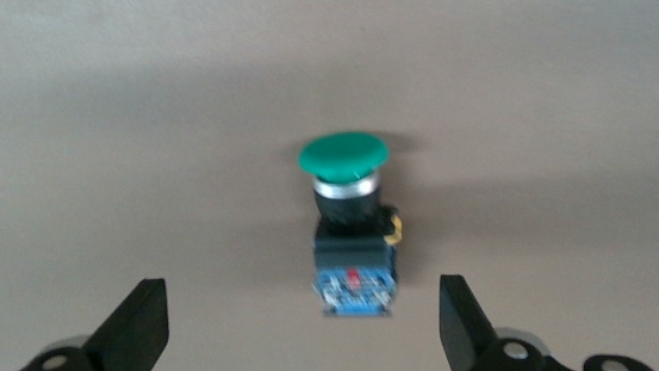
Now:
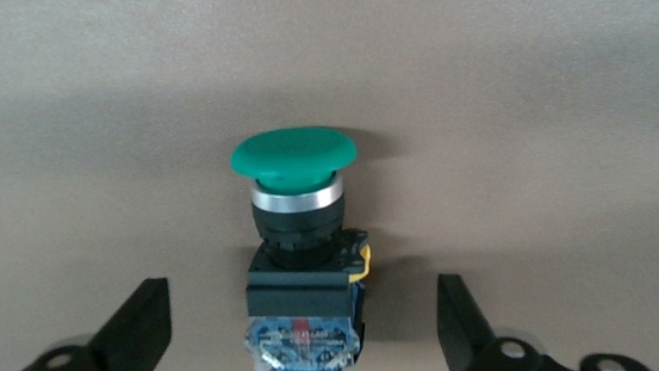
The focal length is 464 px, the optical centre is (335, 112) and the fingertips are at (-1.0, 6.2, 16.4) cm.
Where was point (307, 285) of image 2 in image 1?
[355, 247]
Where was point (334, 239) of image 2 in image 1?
[374, 214]
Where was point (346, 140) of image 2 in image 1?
[380, 143]
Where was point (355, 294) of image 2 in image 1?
[390, 252]
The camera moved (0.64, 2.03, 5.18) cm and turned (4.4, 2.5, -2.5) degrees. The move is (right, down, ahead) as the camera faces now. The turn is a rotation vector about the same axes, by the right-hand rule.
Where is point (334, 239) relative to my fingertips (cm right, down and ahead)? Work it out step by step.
In image 1: (374, 214)
Lens distortion: small
With the camera's turn undone = (374, 214) rotated by (-4.4, -2.5, 2.5) degrees = (349, 253)
Parallax in x = 349 - 334 = 15 px
Pixels from centre = 349 - 335 = 14 px
Depth = (focal length × move right - pixels from centre × move ahead) / parallax = (464 × 0.64 - 14 × 5.18) / 15 = (296.96 - 72.52) / 15 = 224.44 / 15 = 15.0 cm
Right of the camera = (x - centre x) × depth / focal length = (334 - 335) × 15.0 / 464 = 0.0 cm
Down from the camera = (y - centre y) × depth / focal length = (239 - 112) × 15.0 / 464 = 4.1 cm
Offset = (right, down, depth) - fingertips = (0.0, 4.1, 15.0) - (-1.0, 6.2, 16.4) = (1.0, -2.1, -1.4) cm
Between the fingers? no
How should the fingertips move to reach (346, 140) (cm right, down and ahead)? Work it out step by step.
In image 1: (380, 143)
Lens distortion: small
With the camera's turn undone = (380, 143) rotated by (-4.4, -2.5, 2.5) degrees = (358, 180)
Parallax in y = 180 - 140 = 40 px
Pixels from centre = 180 - 112 = 68 px
Depth = (focal length × move down - pixels from centre × move ahead) / parallax = (464 × 2.03 - 68 × 5.18) / 40 = (941.92 - 352.24) / 40 = 589.68 / 40 = 14.7 cm
Right of the camera = (x - centre x) × depth / focal length = (346 - 335) × 14.7 / 464 = 0.3 cm
Down from the camera = (y - centre y) × depth / focal length = (140 - 112) × 14.7 / 464 = 0.9 cm
Offset = (right, down, depth) - fingertips = (0.3, 0.9, 14.7) - (-1.0, 6.2, 16.4) = (1.3, -5.3, -1.7) cm
Between the fingers? no
